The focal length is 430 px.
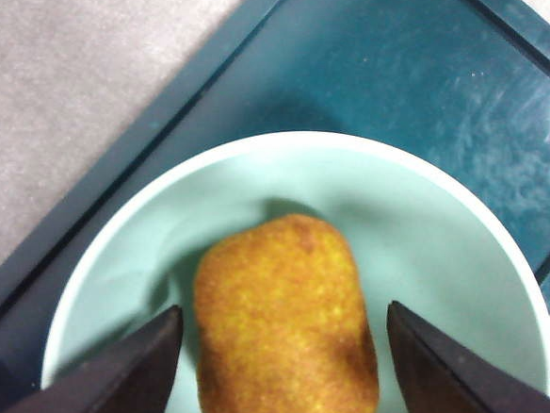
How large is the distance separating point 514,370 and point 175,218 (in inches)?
3.96

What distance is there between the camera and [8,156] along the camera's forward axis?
16.2 centimetres

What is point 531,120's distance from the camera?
0.17 meters

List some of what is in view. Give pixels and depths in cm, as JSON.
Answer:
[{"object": "brown kiwifruit", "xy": [284, 326], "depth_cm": 10.7}]

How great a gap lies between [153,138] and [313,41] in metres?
0.07

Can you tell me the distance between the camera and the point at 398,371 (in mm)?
111

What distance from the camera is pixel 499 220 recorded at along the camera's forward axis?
16.3 cm

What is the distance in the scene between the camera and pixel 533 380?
104mm

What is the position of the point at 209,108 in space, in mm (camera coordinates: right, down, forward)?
(-25, -37, 163)

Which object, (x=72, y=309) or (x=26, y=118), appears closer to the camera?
(x=72, y=309)

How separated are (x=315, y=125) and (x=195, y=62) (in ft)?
0.17

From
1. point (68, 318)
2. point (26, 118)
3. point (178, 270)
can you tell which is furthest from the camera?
point (26, 118)

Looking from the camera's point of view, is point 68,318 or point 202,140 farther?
point 202,140

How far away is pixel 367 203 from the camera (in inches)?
5.25

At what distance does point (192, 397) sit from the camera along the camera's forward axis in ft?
0.49

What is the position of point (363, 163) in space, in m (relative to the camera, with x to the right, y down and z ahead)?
(0.023, -0.011, 0.113)

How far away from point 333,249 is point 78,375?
66 millimetres

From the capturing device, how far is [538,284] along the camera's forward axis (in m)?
0.16
